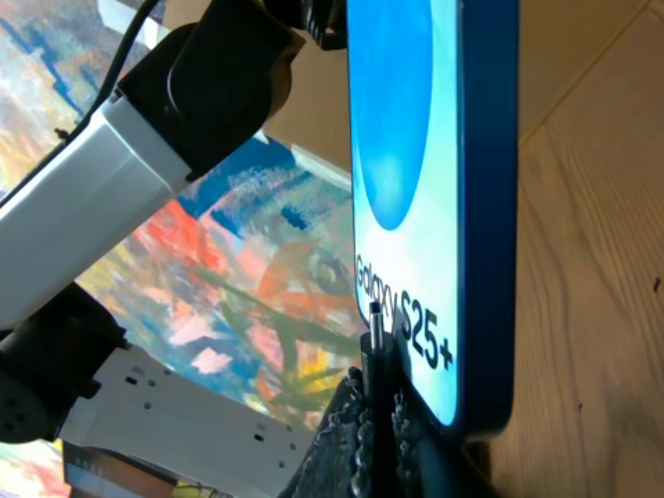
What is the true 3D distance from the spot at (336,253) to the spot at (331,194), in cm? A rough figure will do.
15 cm
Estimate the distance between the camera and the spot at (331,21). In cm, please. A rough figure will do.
22 cm
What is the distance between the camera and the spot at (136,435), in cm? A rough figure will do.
33 cm
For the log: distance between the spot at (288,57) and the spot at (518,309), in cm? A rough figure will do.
41 cm
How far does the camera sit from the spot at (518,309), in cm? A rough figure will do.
52 cm
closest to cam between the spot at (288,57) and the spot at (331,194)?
The spot at (288,57)
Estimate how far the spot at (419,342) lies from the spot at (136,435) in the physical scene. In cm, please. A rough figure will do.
32 cm
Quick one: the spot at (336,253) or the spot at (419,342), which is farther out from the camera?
The spot at (336,253)
